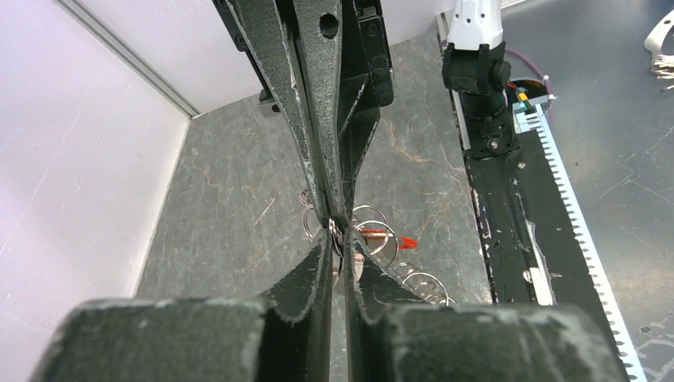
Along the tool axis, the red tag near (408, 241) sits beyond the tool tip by 20 centimetres.
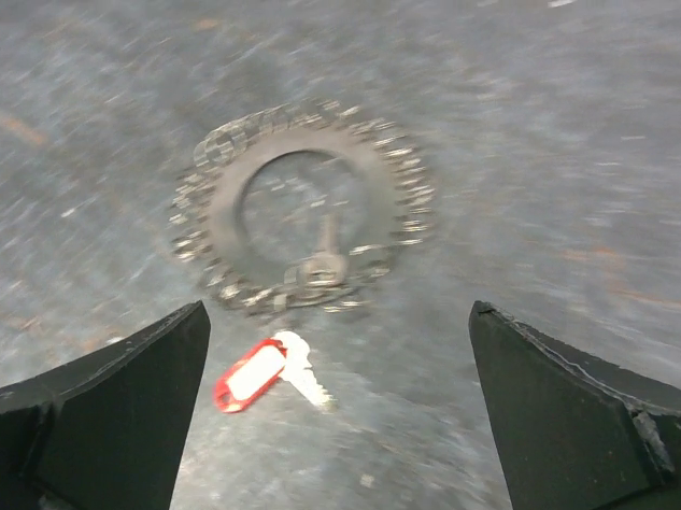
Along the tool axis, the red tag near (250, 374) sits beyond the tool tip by 3 centimetres.
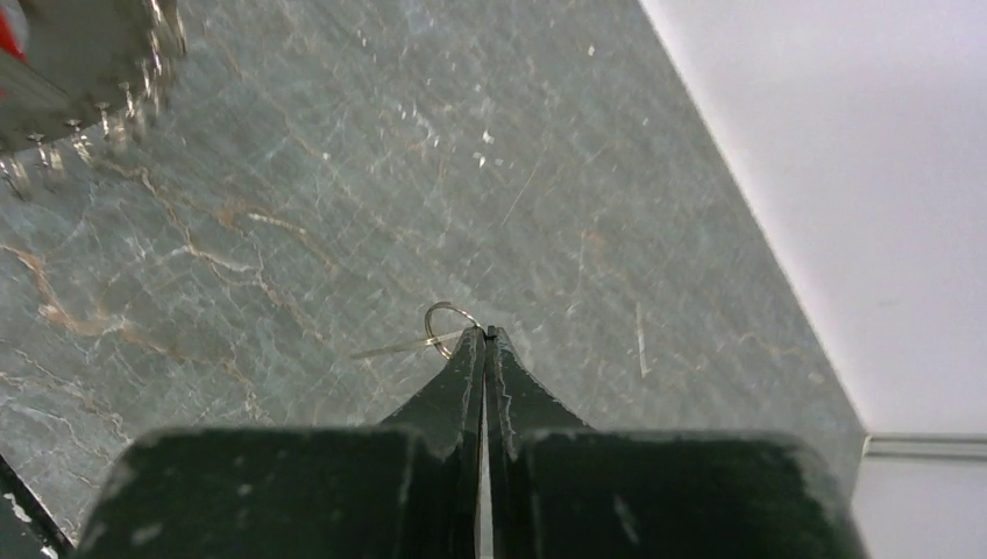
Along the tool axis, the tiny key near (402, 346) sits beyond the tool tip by 9 centimetres.
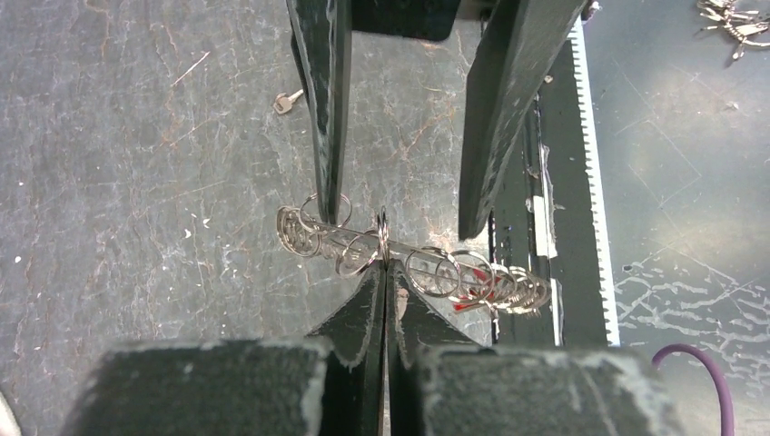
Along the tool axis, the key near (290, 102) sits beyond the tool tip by 35 centimetres.
